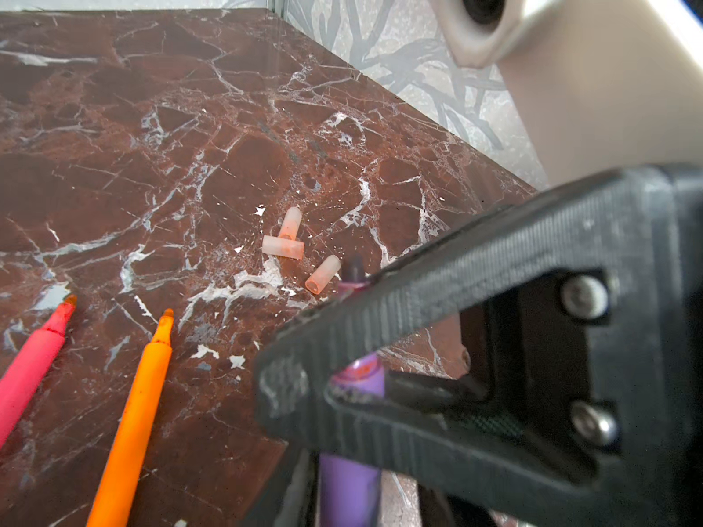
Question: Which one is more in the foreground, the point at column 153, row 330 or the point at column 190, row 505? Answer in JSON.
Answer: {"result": "point at column 190, row 505"}

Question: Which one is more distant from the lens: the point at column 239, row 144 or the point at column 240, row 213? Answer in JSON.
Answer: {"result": "point at column 239, row 144"}

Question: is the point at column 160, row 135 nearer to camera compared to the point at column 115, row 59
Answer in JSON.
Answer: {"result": true}

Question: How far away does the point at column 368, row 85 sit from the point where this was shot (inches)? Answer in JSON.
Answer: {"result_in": 21.9}

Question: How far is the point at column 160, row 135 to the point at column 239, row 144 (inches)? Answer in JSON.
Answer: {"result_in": 3.0}

